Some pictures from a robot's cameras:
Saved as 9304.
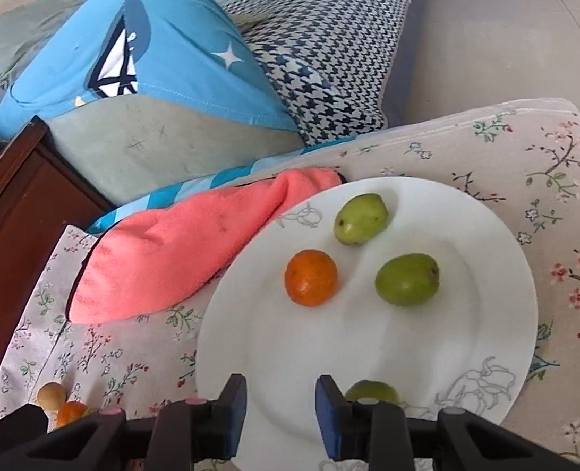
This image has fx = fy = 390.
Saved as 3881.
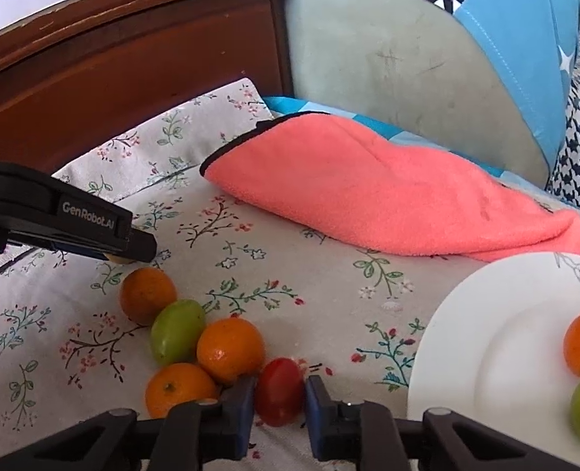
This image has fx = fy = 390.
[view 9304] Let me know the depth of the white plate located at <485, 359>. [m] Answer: 0.163 m
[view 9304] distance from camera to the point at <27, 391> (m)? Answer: 0.359 m
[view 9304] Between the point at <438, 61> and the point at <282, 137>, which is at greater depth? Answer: The point at <438, 61>
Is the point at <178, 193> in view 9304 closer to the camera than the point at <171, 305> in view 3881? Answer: No
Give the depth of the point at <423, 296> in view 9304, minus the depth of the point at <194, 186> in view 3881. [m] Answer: -0.127 m
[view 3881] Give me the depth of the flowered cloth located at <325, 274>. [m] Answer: 0.225 m
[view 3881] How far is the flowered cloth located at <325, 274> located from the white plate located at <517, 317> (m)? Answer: 0.109 m
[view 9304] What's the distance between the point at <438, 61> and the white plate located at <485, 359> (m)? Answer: 0.992 m
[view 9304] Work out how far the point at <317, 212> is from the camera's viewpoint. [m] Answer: 0.279 m
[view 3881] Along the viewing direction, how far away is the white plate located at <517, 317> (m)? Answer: 0.176 m
